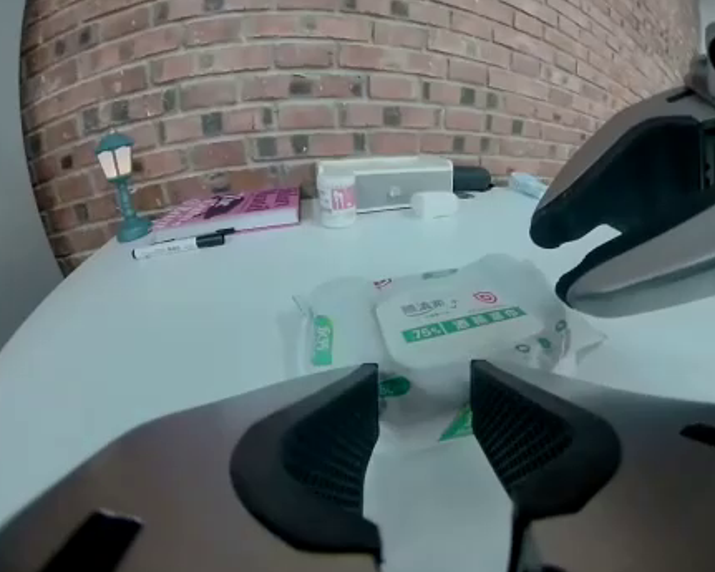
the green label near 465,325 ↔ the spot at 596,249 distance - 0.082 meters
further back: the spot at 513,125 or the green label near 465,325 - The spot at 513,125
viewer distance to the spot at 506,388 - 0.072 meters
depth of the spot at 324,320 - 0.156 meters
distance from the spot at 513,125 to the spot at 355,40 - 0.459 meters
